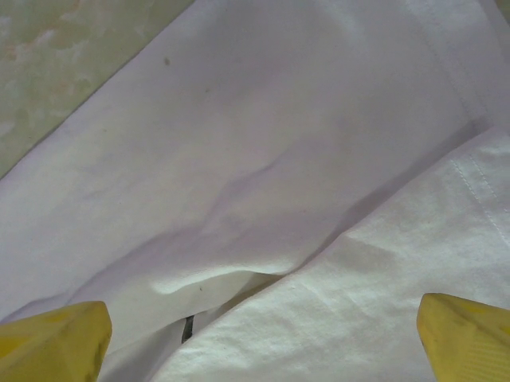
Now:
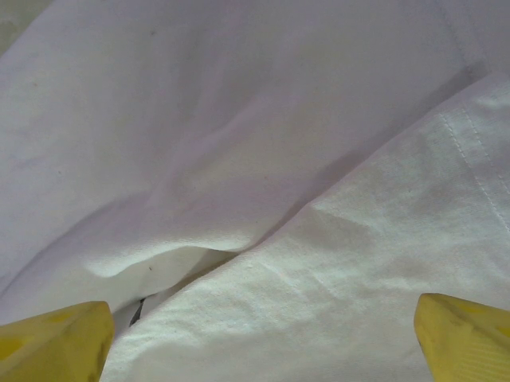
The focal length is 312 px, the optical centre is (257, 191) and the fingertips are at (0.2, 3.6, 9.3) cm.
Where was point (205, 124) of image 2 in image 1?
[252, 165]
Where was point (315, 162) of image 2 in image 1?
[348, 198]
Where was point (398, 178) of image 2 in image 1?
[418, 212]
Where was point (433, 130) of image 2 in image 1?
[447, 172]
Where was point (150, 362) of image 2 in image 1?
[201, 376]
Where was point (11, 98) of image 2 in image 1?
[83, 141]
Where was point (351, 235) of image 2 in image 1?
[379, 259]
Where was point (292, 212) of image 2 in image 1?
[329, 240]
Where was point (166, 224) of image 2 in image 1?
[223, 250]
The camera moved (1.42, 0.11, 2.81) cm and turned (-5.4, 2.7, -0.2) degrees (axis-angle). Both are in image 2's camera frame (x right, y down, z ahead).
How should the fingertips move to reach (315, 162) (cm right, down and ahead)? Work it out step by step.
Same point in image 1: (348, 198)
Lens distortion: small
With the camera's turn undone = (348, 198) rotated by (5.4, -2.7, 0.2) degrees = (332, 169)
Disparity in x = 332 - 315 = 17 px
Pixels from centre = 332 - 257 = 75 px
Depth = (focal length · move right - pixels from centre · move ahead) / disparity = (312 · 1.42 - 75 · 2.81) / 17 = (443.04 - 210.75) / 17 = 232.29 / 17 = 13.7 cm
Right of the camera = (x - centre x) · depth / focal length = (315 - 257) · 13.7 / 312 = 2.5 cm
Down from the camera = (y - centre y) · depth / focal length = (162 - 191) · 13.7 / 312 = -1.3 cm
Offset = (right, down, depth) - fingertips = (2.5, -1.3, 13.7) - (0.2, 3.6, 9.3) = (2.3, -4.9, 4.4) cm
If I closed now, would that point be between the fingertips? no
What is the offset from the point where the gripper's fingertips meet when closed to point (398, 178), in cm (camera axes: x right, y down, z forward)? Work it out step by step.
Same point in image 1: (418, 212)
Lens distortion: small
With the camera's turn undone = (418, 212) rotated by (5.4, -2.7, 0.2) degrees = (399, 183)
Disparity in y = 183 - 178 = 5 px, too small to triangulate
Depth ≈ 12.2 cm
Right of the camera = (x - centre x) · depth / focal length = (398 - 257) · 12.2 / 312 = 5.5 cm
Down from the camera = (y - centre y) · depth / focal length = (178 - 191) · 12.2 / 312 = -0.5 cm
Offset = (right, down, depth) - fingertips = (5.5, -0.5, 12.2) - (0.2, 3.6, 9.3) = (5.3, -4.1, 2.9) cm
If I closed now, would that point be between the fingertips? no
